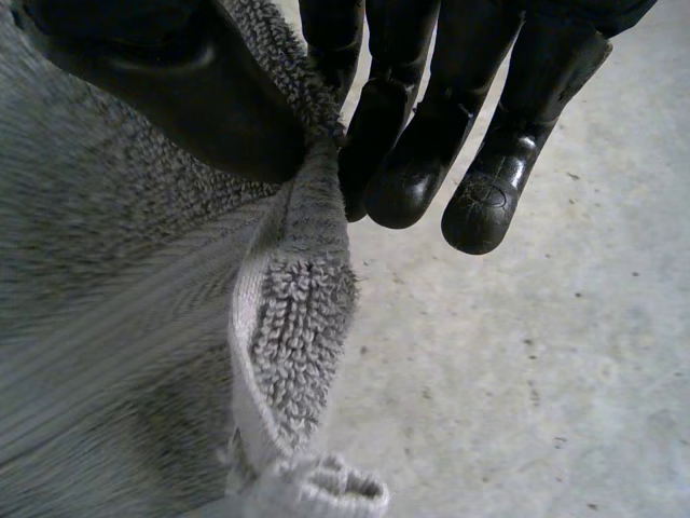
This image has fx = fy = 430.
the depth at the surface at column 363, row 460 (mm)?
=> 537
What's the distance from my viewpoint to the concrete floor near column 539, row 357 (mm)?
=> 614
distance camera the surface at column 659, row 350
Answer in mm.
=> 657
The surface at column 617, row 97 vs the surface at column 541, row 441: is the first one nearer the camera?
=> nope
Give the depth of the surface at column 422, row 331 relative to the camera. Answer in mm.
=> 587
